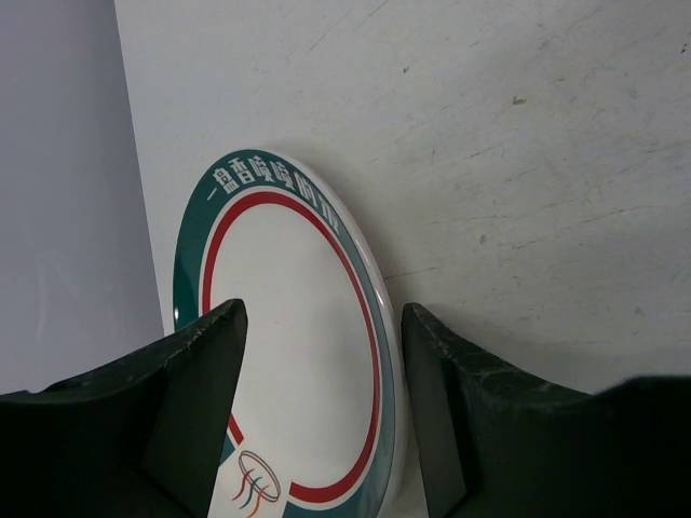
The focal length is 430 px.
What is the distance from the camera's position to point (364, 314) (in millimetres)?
165

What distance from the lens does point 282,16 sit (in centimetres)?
20.7

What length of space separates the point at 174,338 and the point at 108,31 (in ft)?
1.58

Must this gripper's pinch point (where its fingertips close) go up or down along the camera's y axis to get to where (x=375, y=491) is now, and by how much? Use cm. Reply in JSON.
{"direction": "down", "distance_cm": 7.0}

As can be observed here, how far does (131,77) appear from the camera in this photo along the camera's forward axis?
388 mm

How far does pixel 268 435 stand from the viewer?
9.34 inches

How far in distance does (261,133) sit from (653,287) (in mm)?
190

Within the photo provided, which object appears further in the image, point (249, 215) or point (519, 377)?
point (249, 215)

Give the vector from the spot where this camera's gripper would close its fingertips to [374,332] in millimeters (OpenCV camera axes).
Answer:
(19, 9, 6)

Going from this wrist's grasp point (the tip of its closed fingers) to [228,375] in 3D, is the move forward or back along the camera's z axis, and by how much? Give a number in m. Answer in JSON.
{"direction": "back", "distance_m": 0.025}

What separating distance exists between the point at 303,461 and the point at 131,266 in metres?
0.29

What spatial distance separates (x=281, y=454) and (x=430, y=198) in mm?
161

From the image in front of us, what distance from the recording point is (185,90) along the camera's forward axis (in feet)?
0.99

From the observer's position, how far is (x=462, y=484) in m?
0.07

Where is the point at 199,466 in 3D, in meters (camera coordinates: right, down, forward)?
(-0.033, 0.048, 0.099)

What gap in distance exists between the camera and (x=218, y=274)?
26.8 cm

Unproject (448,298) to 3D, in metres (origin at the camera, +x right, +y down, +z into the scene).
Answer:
(0.039, 0.012, 0.149)

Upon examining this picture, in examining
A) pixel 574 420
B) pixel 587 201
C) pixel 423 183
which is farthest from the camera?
pixel 423 183

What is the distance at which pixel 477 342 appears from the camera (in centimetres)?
14.2

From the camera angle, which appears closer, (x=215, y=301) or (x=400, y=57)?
(x=400, y=57)

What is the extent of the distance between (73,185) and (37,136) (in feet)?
0.17

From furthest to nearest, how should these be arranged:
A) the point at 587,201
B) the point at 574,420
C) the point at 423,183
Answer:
the point at 423,183, the point at 587,201, the point at 574,420

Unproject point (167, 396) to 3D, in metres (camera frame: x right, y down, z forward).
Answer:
(-0.033, 0.026, 0.082)

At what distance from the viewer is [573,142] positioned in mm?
114

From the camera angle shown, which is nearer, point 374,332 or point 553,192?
point 553,192

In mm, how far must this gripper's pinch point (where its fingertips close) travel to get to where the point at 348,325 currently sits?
41

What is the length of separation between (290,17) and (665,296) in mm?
191
